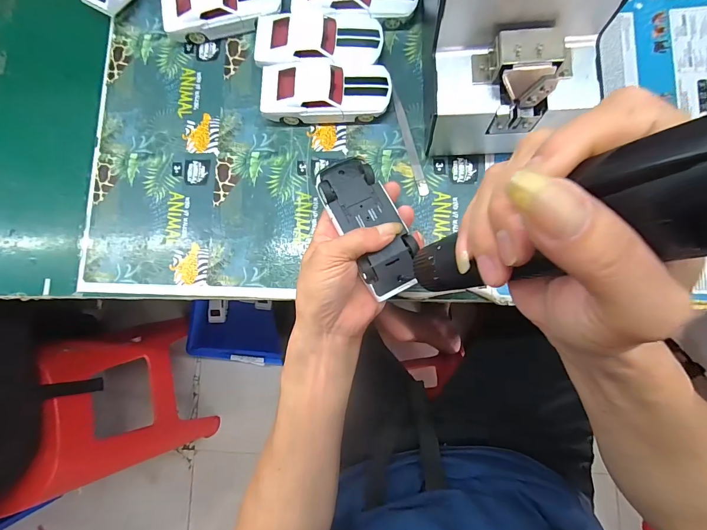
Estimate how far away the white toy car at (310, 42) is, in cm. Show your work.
Edge pixels: (255, 39), (383, 37)
Physical size ≈ 13.1 cm
Size in the image = √((383 - 255)² + (39 - 37)²) = 128 px
Focal length ≈ 350 px
Depth = focal length × physical size / size in the image = 350 × 13.1 / 128 = 35.8 cm
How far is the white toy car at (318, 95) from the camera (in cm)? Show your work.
Edge pixels: (260, 91), (392, 91)
Physical size ≈ 13.3 cm
Size in the image = 392 - 260 = 132 px
Depth = focal length × physical size / size in the image = 350 × 13.3 / 132 = 35.3 cm
